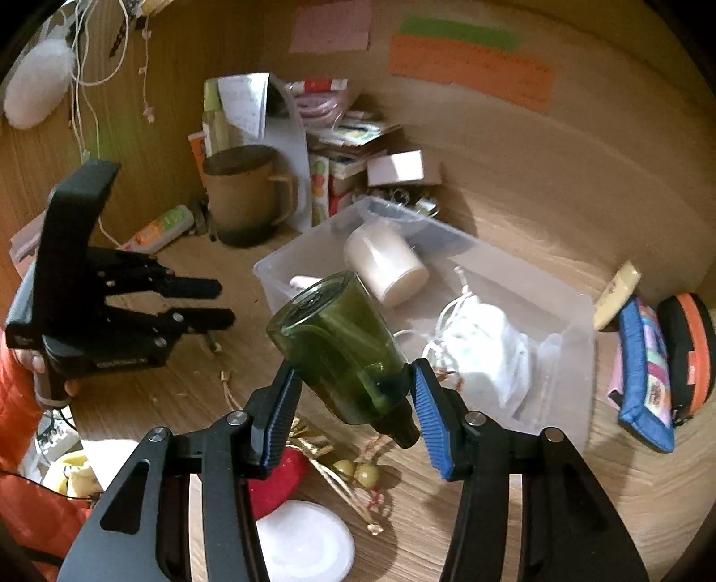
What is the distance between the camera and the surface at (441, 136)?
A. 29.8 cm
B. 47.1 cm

A

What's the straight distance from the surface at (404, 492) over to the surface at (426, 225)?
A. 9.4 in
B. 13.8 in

A

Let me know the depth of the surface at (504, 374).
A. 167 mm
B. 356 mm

A

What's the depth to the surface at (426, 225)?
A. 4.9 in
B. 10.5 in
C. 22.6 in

B

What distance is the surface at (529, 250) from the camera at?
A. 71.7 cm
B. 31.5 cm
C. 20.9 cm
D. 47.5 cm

B

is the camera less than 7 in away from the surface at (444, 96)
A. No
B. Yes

A

